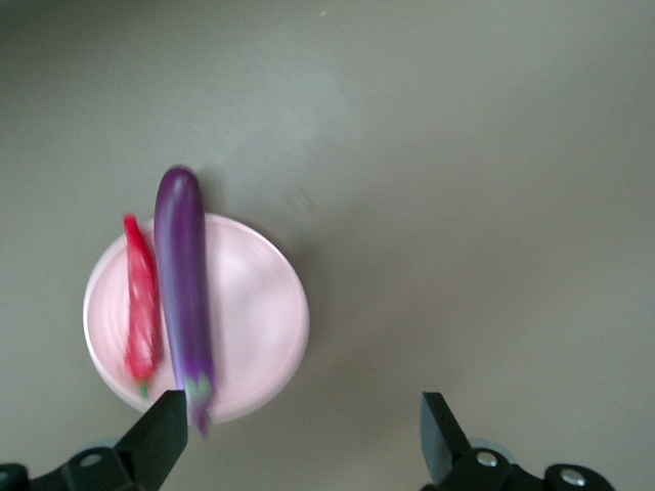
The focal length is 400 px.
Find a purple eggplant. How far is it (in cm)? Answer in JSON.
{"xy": [180, 253], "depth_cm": 32.9}
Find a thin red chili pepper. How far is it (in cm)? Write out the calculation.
Position in the image: (144, 337)
Edges: (129, 305), (158, 305)
Size in pixels = 158 − 129 = 29 px
Physical size ≈ 2.7 cm
Depth = focal length × physical size / size in pixels = 400 × 2.7 / 29 = 37.2 cm
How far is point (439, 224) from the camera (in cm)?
41.8
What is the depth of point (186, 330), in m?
0.345
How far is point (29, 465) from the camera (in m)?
0.392
